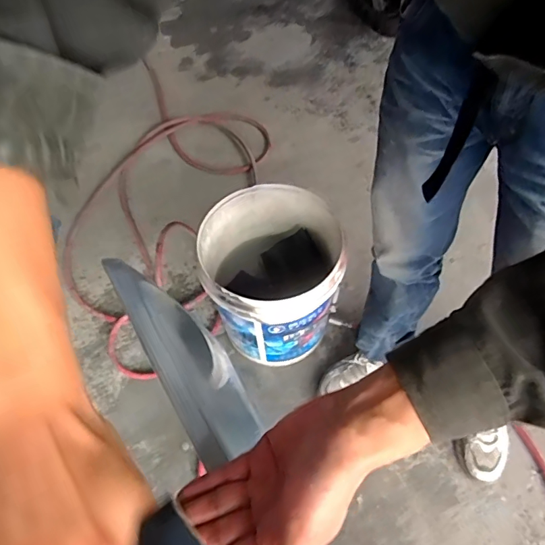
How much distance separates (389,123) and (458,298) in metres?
0.80

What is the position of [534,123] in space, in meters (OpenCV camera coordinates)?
(0.283, -0.161, 0.507)

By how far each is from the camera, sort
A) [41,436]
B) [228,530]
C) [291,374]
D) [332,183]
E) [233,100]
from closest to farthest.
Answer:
[41,436] → [228,530] → [291,374] → [332,183] → [233,100]

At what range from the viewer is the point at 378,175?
28.82 inches

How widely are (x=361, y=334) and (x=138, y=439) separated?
58.9cm

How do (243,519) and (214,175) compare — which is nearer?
(243,519)

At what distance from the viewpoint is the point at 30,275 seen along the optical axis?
8.72 inches

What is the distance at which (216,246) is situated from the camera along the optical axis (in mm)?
1116

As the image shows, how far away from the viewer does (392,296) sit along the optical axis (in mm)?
922

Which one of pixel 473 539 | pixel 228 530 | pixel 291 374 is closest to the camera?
pixel 228 530

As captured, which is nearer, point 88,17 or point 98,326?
point 88,17

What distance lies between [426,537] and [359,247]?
741 millimetres

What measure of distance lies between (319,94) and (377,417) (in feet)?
5.38

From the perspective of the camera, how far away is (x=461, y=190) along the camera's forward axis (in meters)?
0.70

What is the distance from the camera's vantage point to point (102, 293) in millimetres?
1312

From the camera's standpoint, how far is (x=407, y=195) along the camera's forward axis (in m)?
0.71

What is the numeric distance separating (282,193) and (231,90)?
0.91 m

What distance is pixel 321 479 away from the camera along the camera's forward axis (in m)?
0.27

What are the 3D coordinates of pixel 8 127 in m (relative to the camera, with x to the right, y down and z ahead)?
(-0.108, -0.060, 0.193)

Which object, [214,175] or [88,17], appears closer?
[88,17]

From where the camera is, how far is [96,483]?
21.3cm

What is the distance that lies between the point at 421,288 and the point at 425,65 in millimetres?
468

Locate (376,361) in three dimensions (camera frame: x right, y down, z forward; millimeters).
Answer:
(237, 203, 1078)
